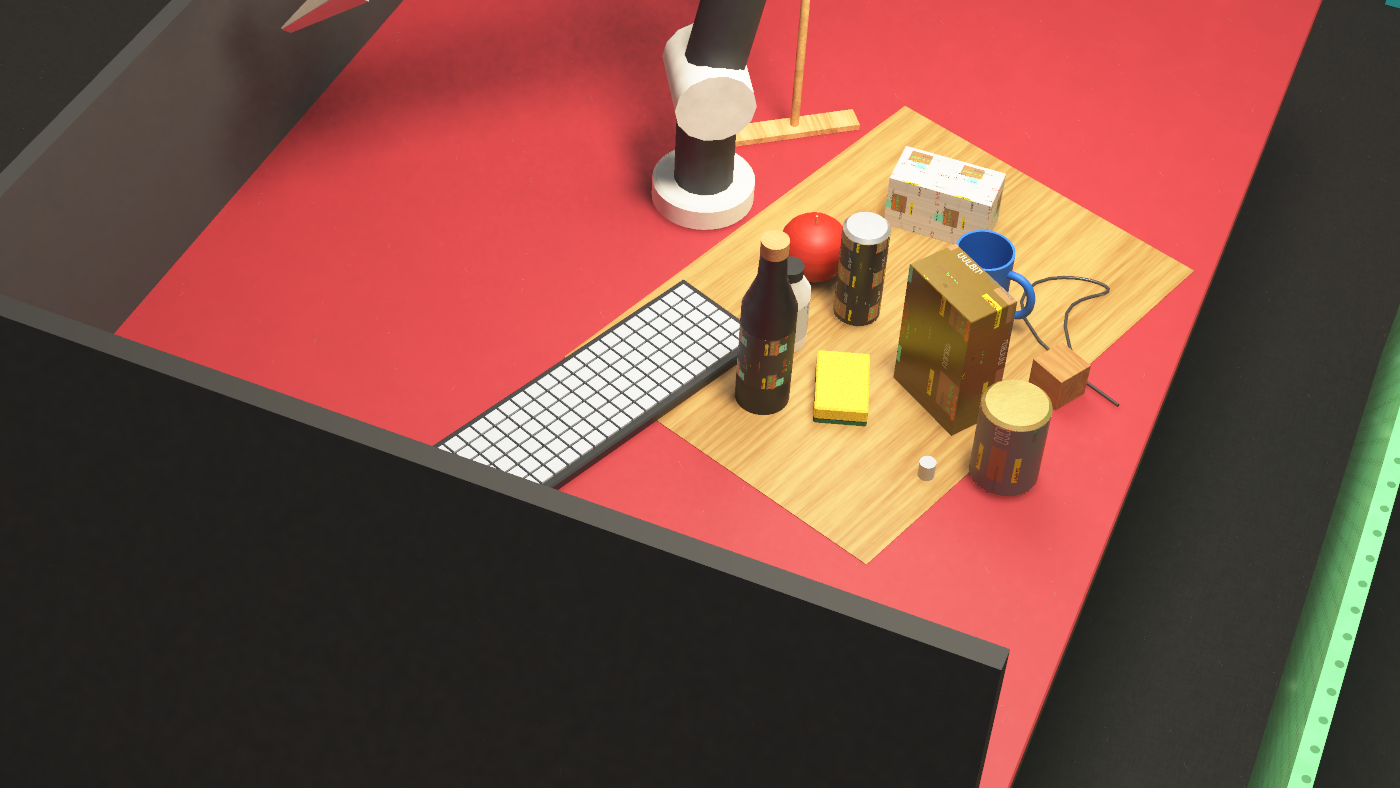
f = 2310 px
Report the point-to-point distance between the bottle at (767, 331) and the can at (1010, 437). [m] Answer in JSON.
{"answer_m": 0.28}
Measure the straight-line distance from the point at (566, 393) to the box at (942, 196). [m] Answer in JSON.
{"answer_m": 0.51}
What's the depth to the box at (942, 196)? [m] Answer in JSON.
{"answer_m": 2.68}
